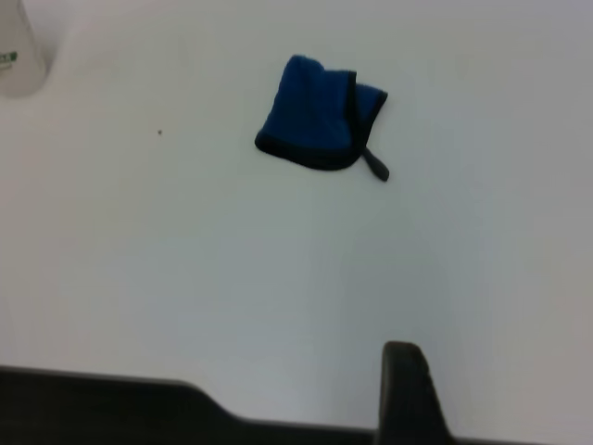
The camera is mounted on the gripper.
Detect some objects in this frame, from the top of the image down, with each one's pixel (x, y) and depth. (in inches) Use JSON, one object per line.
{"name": "white bottle", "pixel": [22, 67], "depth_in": 22.7}
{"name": "blue cloth", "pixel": [319, 118], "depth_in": 22.5}

